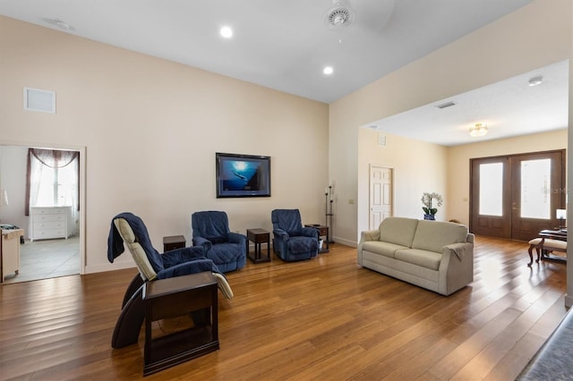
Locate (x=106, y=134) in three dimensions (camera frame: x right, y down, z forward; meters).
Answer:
(-3.06, -0.95, 3.93)

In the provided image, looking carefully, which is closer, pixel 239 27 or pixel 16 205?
pixel 239 27

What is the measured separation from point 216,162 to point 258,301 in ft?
9.72

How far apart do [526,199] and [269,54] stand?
303 inches

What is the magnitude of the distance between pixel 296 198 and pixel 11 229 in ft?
17.3

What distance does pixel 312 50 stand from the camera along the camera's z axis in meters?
3.95

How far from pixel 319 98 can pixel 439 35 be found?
114 inches

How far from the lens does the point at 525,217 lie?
20.8ft

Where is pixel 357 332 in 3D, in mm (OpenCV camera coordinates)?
(701, 1398, 2281)

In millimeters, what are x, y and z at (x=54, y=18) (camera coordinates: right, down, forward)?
(-3368, -2498, 3357)

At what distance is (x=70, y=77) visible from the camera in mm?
3703

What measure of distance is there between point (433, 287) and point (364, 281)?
2.93ft

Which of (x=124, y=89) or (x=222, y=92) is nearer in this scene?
(x=124, y=89)

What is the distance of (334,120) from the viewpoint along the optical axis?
6.23 meters

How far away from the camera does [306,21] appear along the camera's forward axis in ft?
10.7

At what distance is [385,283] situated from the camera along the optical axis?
11.3 ft

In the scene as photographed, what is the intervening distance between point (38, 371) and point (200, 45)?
4369 mm

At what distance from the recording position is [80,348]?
2031 mm

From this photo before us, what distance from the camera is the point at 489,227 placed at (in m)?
7.10

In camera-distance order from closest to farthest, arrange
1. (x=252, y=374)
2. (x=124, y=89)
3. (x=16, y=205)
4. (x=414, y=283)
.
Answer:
(x=252, y=374) < (x=414, y=283) < (x=124, y=89) < (x=16, y=205)

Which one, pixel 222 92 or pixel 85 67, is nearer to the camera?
pixel 85 67

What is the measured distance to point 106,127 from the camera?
3.94 meters

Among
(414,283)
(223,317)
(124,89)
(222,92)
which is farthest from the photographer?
(222,92)
